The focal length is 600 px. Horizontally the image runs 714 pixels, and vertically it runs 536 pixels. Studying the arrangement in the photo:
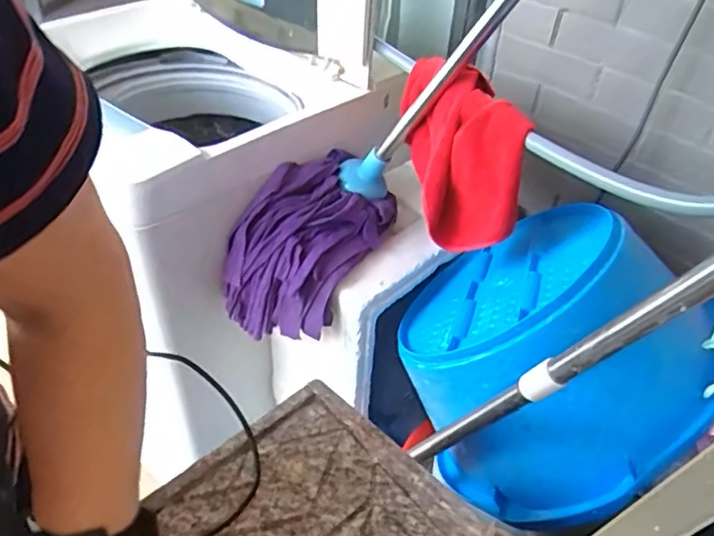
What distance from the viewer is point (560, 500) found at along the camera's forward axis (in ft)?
1.972

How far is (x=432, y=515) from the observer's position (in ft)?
1.674

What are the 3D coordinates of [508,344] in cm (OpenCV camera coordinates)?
(14.7, 7.5, 57.5)

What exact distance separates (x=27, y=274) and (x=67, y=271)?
0.019m

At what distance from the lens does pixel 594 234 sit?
2.155ft

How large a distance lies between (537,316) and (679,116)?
0.350 m

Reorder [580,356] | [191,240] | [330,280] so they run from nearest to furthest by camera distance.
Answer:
[580,356], [330,280], [191,240]

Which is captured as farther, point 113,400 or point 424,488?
point 424,488

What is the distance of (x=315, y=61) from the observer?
3.038 feet

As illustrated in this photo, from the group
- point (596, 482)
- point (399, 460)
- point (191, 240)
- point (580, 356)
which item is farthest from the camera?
point (191, 240)

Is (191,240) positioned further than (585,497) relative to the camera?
Yes

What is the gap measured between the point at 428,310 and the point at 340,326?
117mm

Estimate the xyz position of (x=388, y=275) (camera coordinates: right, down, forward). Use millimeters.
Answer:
(41, 10, 770)

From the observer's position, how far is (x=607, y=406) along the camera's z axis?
584 millimetres

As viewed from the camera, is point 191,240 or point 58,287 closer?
point 58,287

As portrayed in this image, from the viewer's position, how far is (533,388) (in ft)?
1.659

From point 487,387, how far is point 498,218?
7.68 inches

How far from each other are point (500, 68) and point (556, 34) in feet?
0.394

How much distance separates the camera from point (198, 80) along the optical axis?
1.160 meters

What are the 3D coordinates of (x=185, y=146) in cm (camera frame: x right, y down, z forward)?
(-20.8, -14.7, 73.7)

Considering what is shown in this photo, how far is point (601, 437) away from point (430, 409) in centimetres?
19.8

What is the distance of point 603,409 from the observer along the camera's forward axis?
22.88 inches

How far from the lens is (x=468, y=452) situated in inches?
26.20
